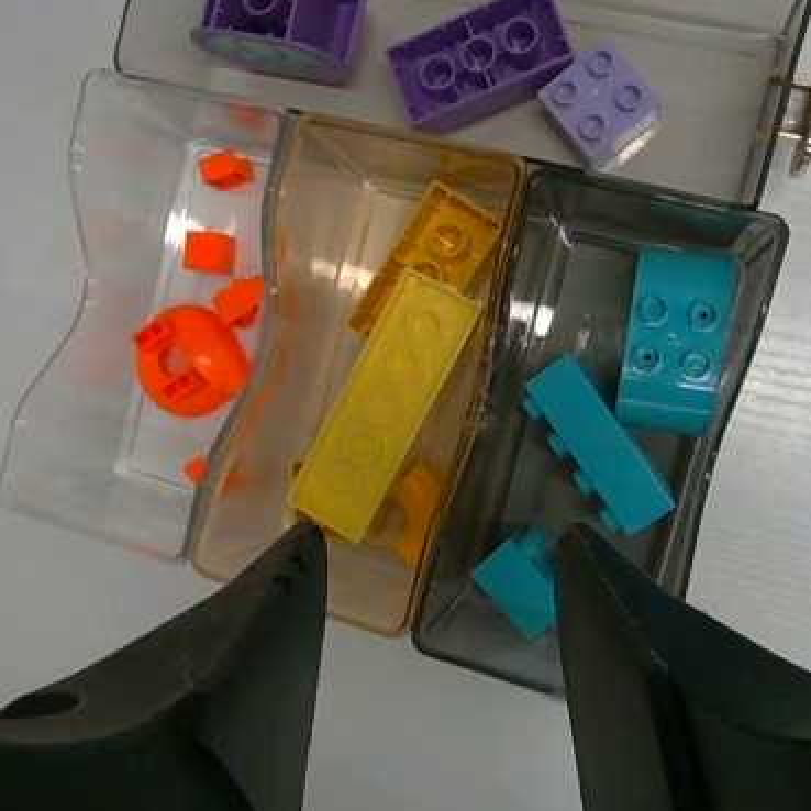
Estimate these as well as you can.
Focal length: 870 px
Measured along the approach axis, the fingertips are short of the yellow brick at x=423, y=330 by 144mm.
